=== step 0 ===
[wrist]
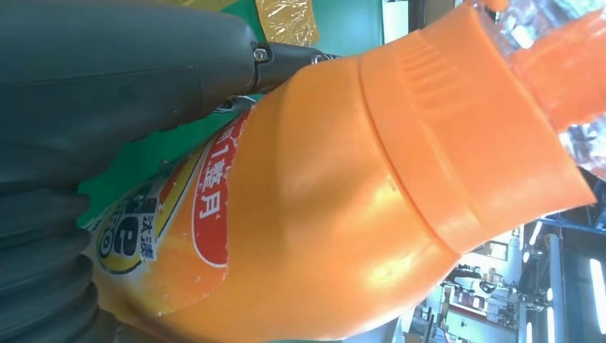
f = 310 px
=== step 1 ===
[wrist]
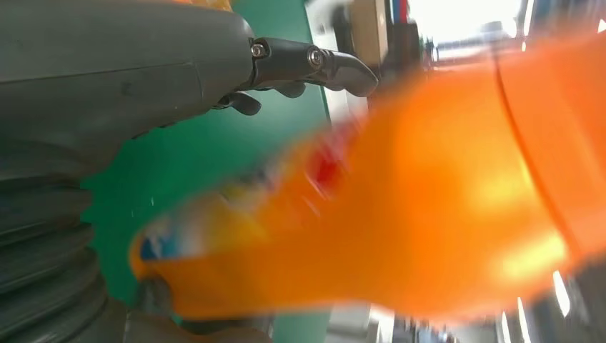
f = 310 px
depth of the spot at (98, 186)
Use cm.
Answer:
27.3
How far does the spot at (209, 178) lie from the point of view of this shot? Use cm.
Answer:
41.1
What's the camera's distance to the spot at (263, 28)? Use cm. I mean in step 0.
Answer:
34.7
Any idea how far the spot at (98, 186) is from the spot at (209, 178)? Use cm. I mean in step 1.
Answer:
15.0
